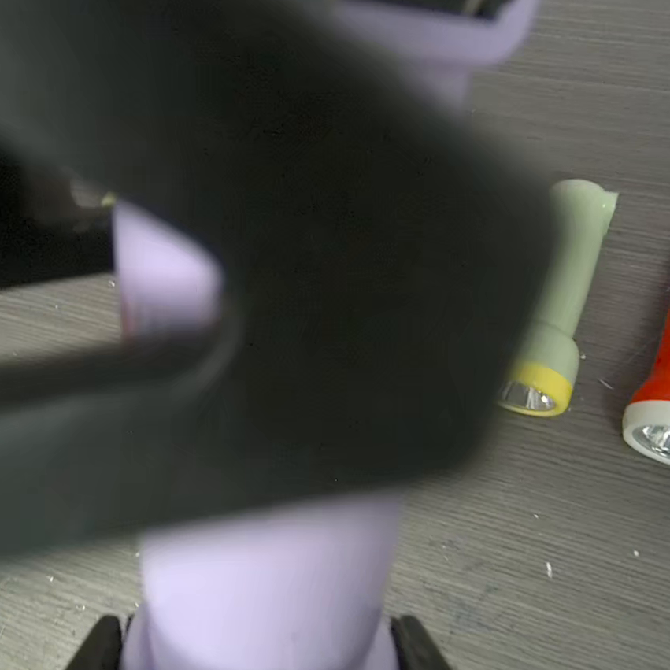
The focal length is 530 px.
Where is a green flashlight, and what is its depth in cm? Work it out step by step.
Position in the image: (541, 386)
Edges: (530, 415), (589, 181)
Apparent size = √((589 − 530)² + (415 − 181)²) = 241 px
Real size ≈ 12.2 cm
Distance from the camera = focal length × real size / apparent size = 530 × 12.2 / 241 = 26.8 cm
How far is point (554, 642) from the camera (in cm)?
25.6
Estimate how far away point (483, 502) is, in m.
0.278
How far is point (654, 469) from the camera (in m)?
0.269
